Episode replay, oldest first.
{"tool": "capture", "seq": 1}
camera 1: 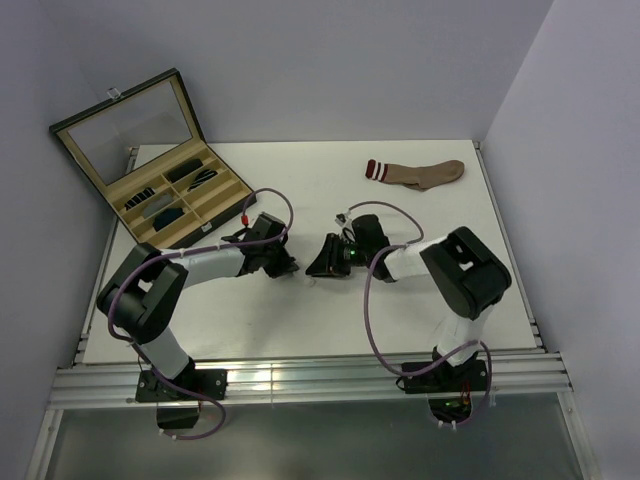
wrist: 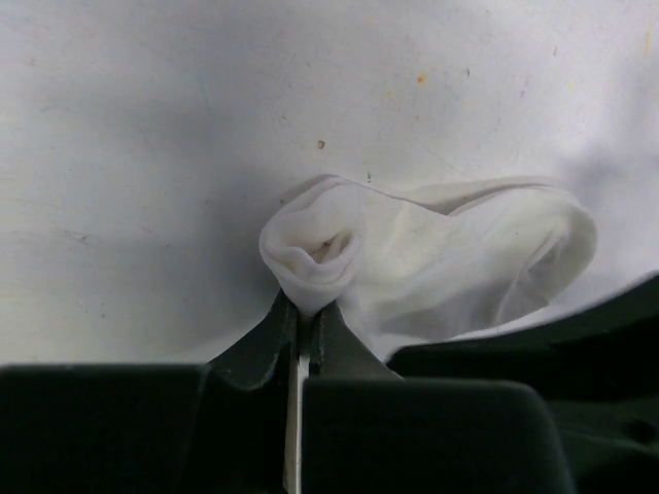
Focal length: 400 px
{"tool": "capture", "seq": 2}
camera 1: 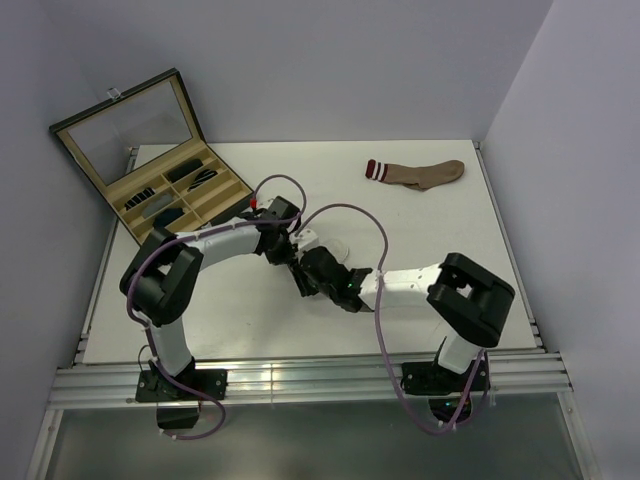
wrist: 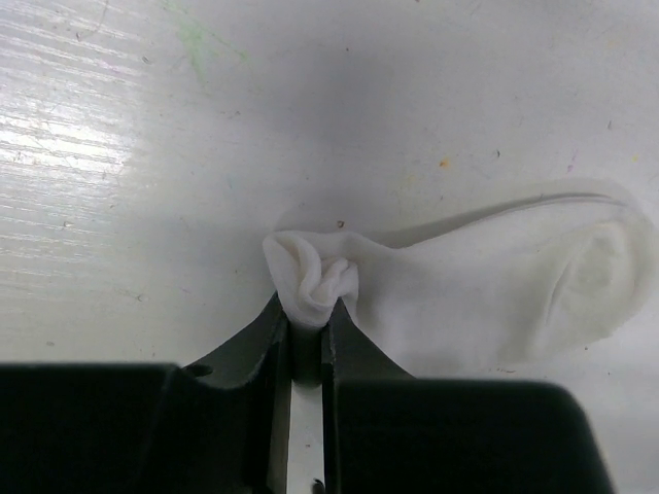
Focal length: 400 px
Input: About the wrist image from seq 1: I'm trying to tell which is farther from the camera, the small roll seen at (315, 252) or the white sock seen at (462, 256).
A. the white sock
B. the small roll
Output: A. the white sock
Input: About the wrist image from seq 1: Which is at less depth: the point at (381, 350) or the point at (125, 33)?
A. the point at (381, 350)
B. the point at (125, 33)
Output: B. the point at (125, 33)
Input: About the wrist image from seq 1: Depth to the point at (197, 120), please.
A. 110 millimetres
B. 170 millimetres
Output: A. 110 millimetres
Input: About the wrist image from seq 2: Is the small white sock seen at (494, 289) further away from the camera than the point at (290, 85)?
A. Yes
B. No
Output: A. Yes
